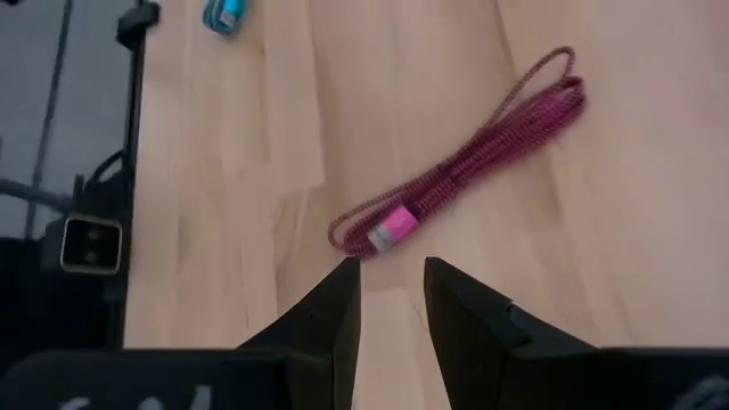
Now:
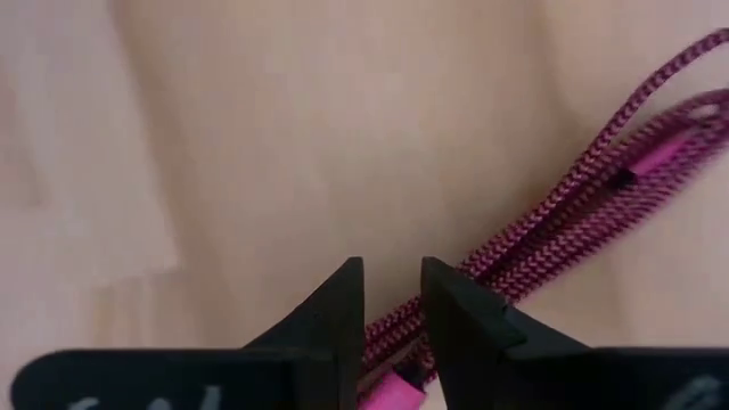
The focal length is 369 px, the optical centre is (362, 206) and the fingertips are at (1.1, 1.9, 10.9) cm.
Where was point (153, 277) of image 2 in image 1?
[309, 190]
